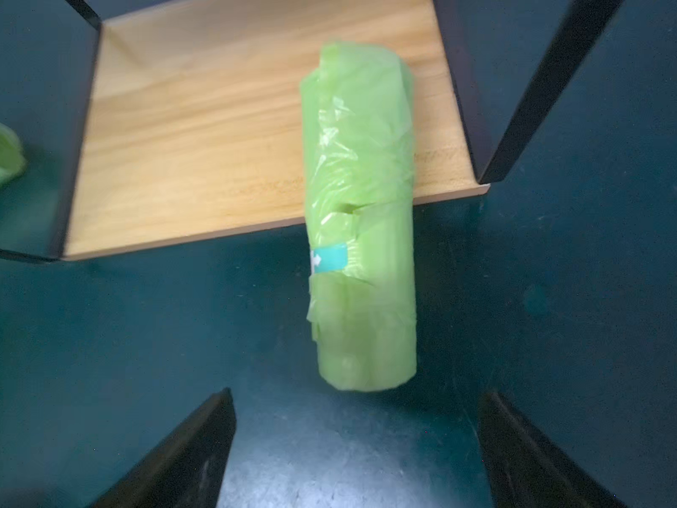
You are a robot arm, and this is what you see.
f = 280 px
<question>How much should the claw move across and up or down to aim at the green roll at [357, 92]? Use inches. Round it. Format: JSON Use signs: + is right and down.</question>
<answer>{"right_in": 0, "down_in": -4}</answer>
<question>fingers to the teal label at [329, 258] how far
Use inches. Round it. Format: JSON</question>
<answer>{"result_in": 2}</answer>
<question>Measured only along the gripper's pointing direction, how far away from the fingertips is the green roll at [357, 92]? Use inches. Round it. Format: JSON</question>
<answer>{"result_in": 3}</answer>
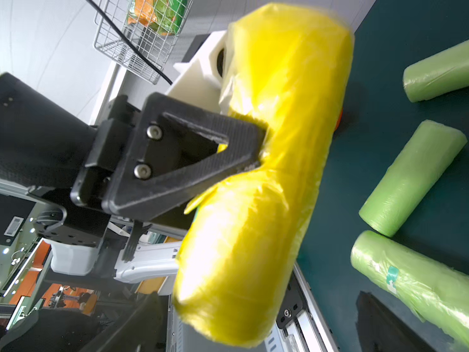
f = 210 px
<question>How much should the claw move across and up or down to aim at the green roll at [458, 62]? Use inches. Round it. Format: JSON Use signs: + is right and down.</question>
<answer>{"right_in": 10, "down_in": -4}</answer>
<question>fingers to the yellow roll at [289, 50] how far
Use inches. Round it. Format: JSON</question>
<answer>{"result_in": 4}</answer>
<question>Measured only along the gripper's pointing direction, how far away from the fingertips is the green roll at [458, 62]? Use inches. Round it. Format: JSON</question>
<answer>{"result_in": 10}</answer>
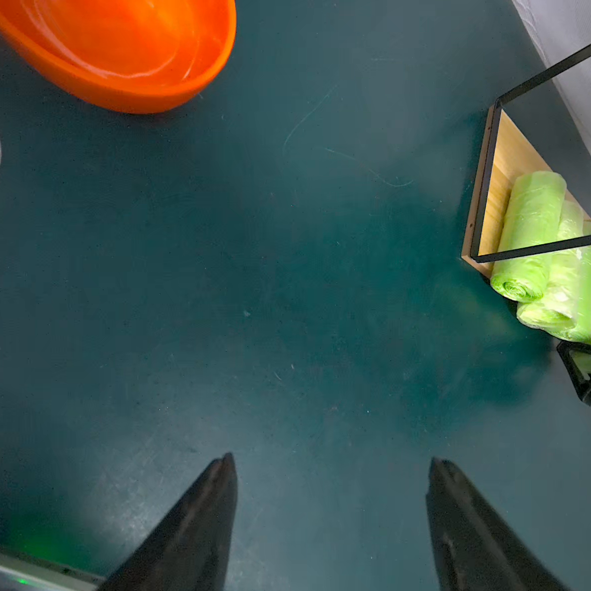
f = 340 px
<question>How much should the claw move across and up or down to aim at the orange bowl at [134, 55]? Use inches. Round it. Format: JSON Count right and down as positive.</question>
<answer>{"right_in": -4, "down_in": -4}</answer>
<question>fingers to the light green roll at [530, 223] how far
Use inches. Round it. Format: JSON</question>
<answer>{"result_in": 13}</answer>
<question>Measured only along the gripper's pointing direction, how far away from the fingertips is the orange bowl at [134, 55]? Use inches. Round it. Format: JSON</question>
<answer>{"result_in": 6}</answer>
